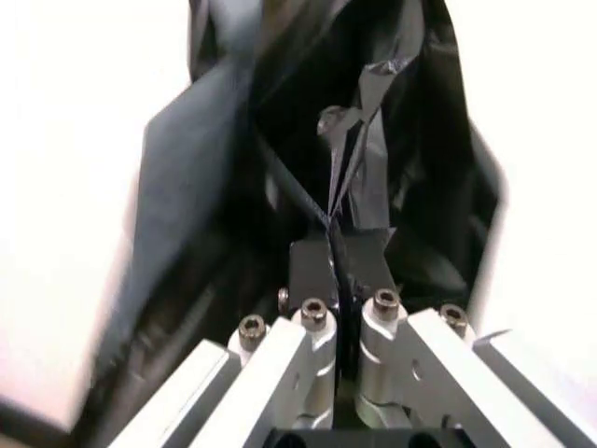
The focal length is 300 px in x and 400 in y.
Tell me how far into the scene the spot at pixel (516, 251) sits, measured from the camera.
30.0 cm
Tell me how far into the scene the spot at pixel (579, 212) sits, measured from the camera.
28.2 cm
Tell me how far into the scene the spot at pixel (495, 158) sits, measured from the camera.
29.1 cm
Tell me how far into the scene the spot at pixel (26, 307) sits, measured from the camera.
46.0 cm
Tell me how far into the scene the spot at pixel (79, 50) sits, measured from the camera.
37.1 cm
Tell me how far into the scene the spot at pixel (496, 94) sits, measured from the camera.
28.2 cm
